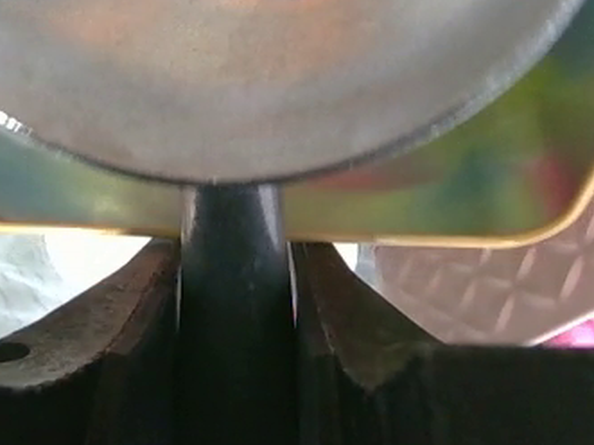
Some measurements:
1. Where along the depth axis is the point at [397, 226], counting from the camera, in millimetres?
121 millimetres from the camera.
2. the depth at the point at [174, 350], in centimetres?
About 11.3 centimetres.
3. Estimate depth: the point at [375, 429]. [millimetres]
That's 48 millimetres.
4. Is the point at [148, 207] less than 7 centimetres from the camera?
no
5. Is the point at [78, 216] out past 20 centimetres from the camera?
no
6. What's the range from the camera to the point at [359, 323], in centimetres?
Estimated at 8.8 centimetres.
